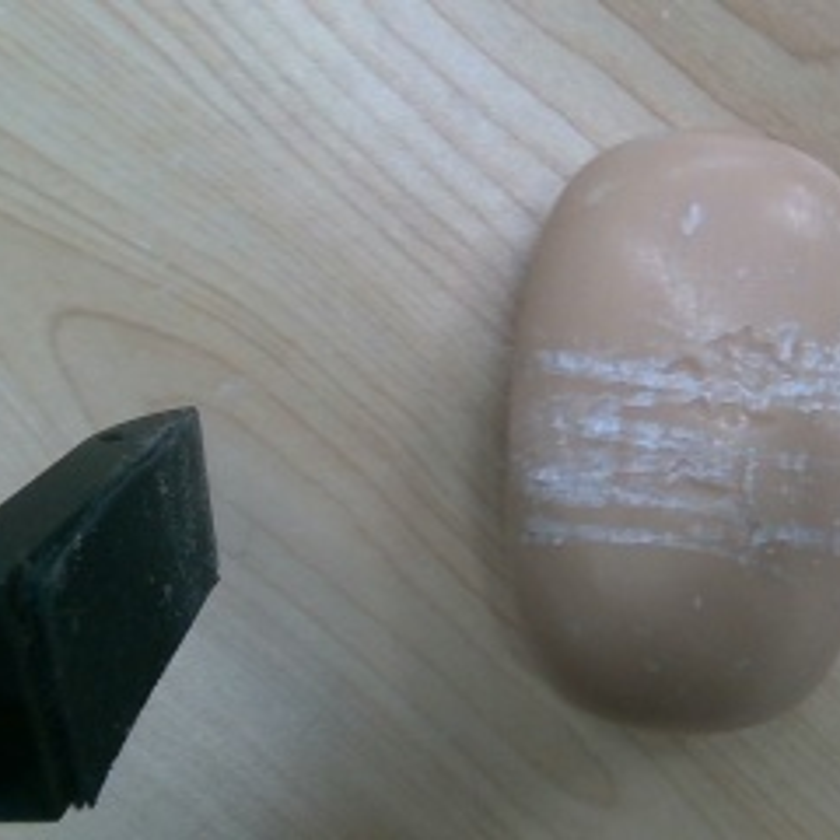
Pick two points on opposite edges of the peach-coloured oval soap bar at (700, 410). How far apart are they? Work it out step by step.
True span ≈ 8.8 cm
Opposite edges: (687, 725), (712, 134)
Span in pixels = √((712 - 687)² + (725 - 134)²) = 592 px
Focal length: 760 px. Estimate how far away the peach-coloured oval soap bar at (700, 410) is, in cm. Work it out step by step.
Distance from the camera = focal length × true span / span in pixels = 760 × 8.8 / 592 = 11.3 cm
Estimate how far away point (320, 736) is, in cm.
12.9
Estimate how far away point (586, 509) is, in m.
0.108
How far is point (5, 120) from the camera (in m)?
0.125
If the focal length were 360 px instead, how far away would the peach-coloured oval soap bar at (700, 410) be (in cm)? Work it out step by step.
Distance from the camera = focal length × true span / span in pixels = 360 × 8.8 / 592 = 5.4 cm
